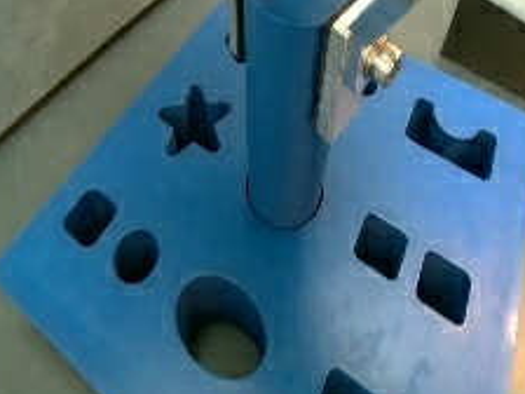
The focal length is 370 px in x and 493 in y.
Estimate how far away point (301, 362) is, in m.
0.152
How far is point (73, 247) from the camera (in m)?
0.176
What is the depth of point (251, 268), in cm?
17.2
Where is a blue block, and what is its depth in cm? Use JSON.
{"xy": [397, 306], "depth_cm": 16.4}
